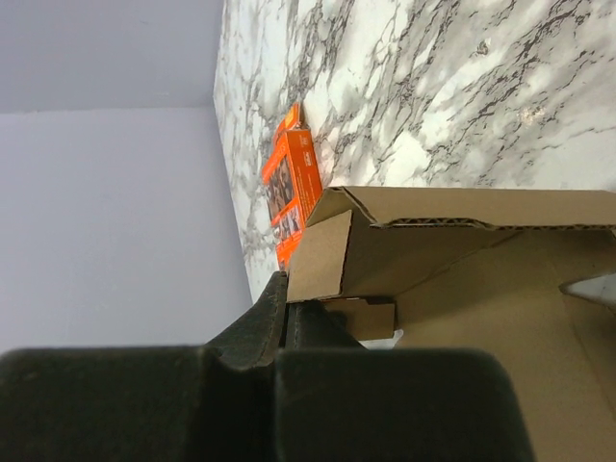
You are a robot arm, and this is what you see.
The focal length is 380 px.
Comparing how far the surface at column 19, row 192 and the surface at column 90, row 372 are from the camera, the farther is the surface at column 19, row 192.
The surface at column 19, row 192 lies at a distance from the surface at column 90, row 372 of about 82 cm.
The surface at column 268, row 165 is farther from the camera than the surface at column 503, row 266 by 24 cm.
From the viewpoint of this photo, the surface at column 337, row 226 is 11 cm away.
